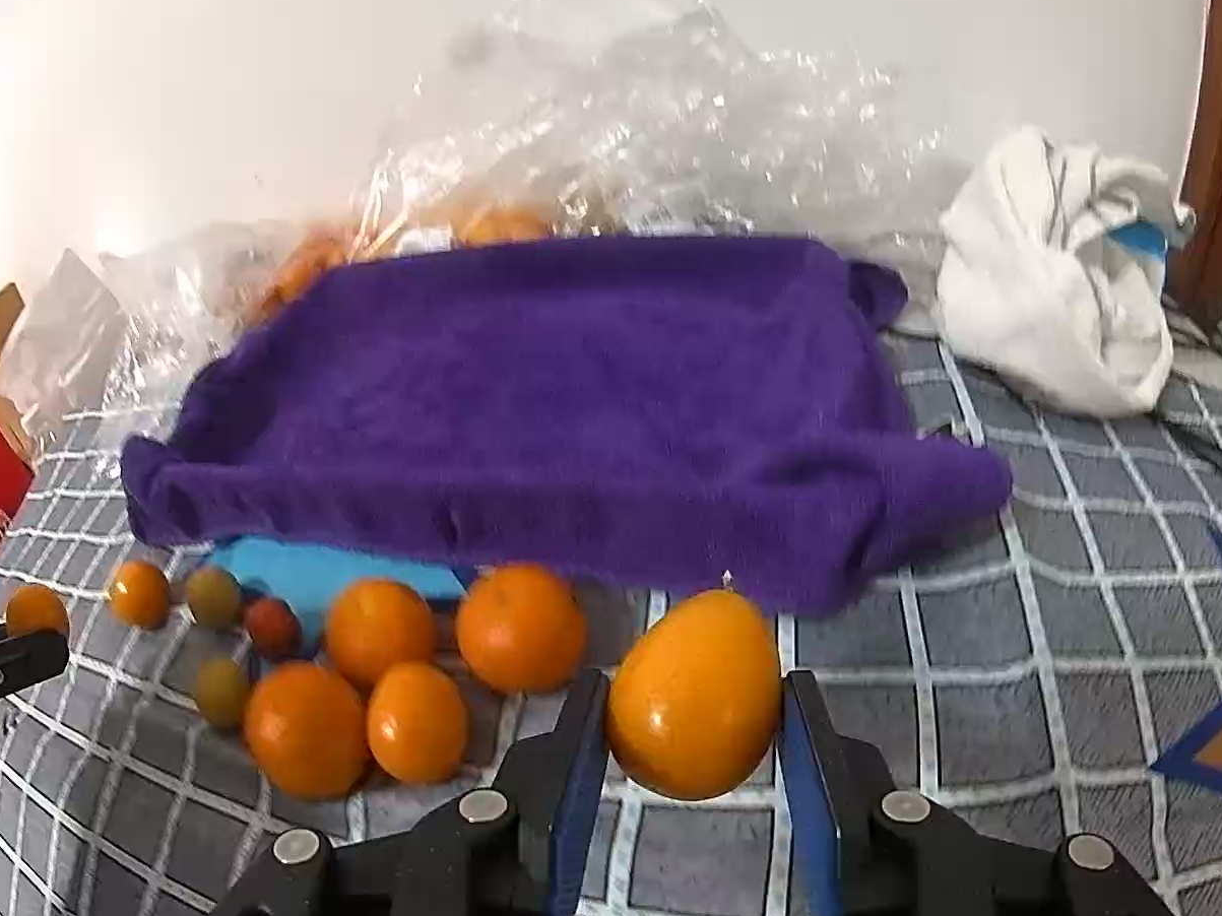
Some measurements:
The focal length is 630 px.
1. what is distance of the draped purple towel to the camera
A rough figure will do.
28cm or so.
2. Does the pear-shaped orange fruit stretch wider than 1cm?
yep
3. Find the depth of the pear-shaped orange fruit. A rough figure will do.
10cm, roughly.
